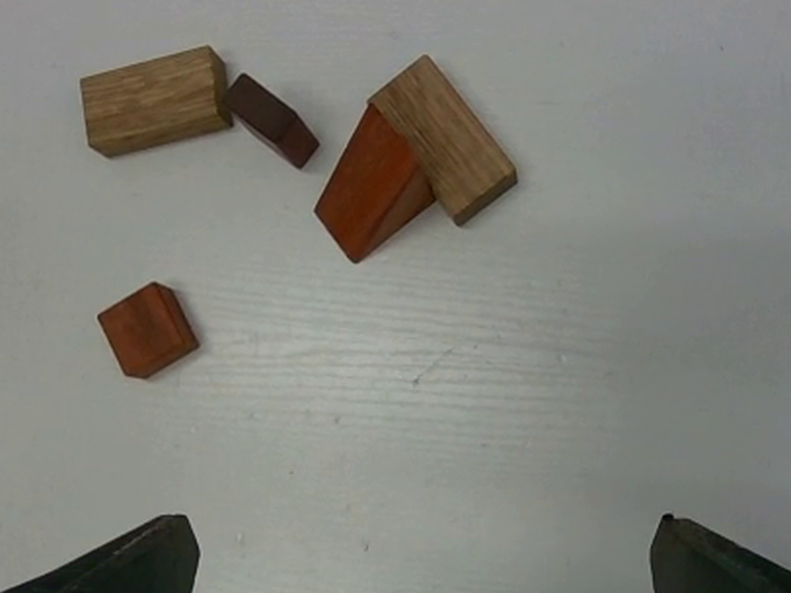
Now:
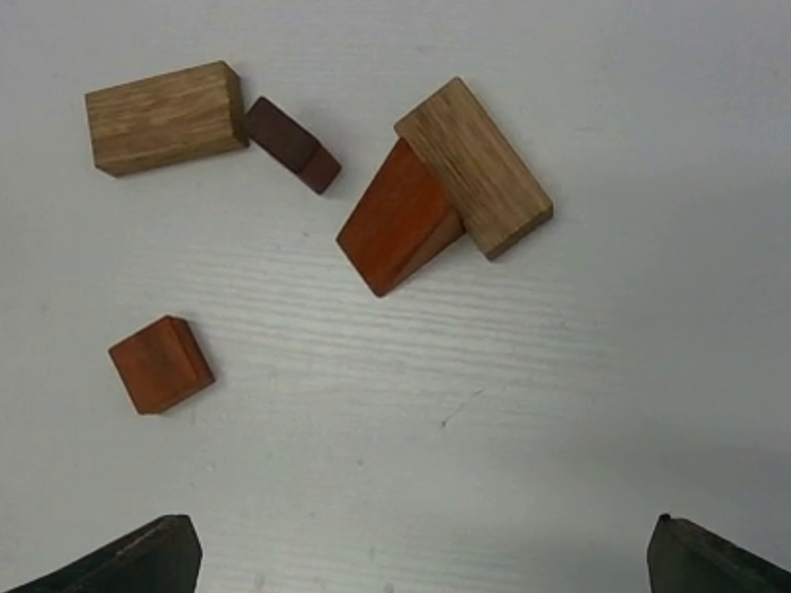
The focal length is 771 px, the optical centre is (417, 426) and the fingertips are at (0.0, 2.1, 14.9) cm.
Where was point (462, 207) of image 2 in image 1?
[430, 173]
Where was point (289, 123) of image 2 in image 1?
[268, 97]
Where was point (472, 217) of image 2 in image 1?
[440, 182]
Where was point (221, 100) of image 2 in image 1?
[206, 81]
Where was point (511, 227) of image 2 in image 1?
[476, 191]
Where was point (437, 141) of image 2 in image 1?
[407, 113]
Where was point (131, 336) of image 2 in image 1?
[119, 302]
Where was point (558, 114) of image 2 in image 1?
[521, 89]
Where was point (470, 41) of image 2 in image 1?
[439, 28]
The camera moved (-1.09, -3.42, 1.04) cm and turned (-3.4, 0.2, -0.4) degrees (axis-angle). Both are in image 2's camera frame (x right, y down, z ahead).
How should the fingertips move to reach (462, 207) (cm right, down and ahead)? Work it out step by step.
Match in image 1: (430, 173)
Lens distortion: small
Without the rotation = (430, 173) rotated by (3.4, -0.2, 0.4) degrees = (430, 121)
Disparity in y = 121 - 207 = -86 px
Pixels from centre = 121 - 426 = -305 px
Depth = (focal length * move down - pixels from centre * move ahead) / disparity = (771 * (-3.42) - (-305) * 1.04) / (-86) = (-2636.82 - (-317.2)) / (-86) = -2319.62 / (-86) = 27.0 cm
Right of the camera = (x - centre x) * depth / focal length = (462 - 417) * 27.0 / 771 = 1.6 cm
Down from the camera = (y - centre y) * depth / focal length = (207 - 426) * 27.0 / 771 = -7.7 cm
From the fingertips = (right, down, depth) - fingertips = (1.6, -7.7, 27.0) - (0.0, 2.1, 14.9) = (1.6, -9.8, 12.1) cm
Is that point where the fingertips would close? no
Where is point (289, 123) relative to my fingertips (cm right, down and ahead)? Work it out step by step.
Match in image 1: (268, 97)
Lens distortion: small
Without the rotation = (268, 97) rotated by (3.4, -0.2, 0.4) degrees = (264, 40)
Disparity in y = 40 - 123 = -83 px
Pixels from centre = 40 - 426 = -386 px
Depth = (focal length * move down - pixels from centre * move ahead) / disparity = (771 * (-3.42) - (-386) * 1.04) / (-83) = (-2636.82 - (-401.44)) / (-83) = -2235.38 / (-83) = 26.9 cm
Right of the camera = (x - centre x) * depth / focal length = (289 - 417) * 26.9 / 771 = -4.5 cm
Down from the camera = (y - centre y) * depth / focal length = (123 - 426) * 26.9 / 771 = -10.6 cm
From the fingertips = (right, down, depth) - fingertips = (-4.5, -10.6, 26.9) - (0.0, 2.1, 14.9) = (-4.5, -12.7, 12.0) cm
Is that point where the fingertips would close? no
